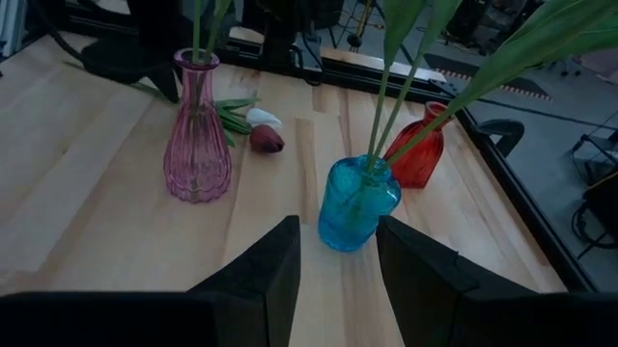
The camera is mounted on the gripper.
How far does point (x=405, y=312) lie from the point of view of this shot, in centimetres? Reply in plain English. The range from the camera to point (x=405, y=312) is 8.2 cm.
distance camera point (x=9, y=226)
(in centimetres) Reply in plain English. Seen from the camera, point (x=9, y=226) lies at a depth of 25.8 cm.
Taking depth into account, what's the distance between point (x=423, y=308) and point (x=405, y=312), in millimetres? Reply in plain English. The 3D distance between point (x=423, y=308) and point (x=405, y=312) comes to 12 mm.
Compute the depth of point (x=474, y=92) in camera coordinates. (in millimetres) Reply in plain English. Point (x=474, y=92) has a depth from the camera of 182 mm.
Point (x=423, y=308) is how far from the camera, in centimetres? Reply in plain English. Seen from the camera, point (x=423, y=308) lies at a depth of 7.2 cm.
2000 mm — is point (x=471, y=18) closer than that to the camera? no
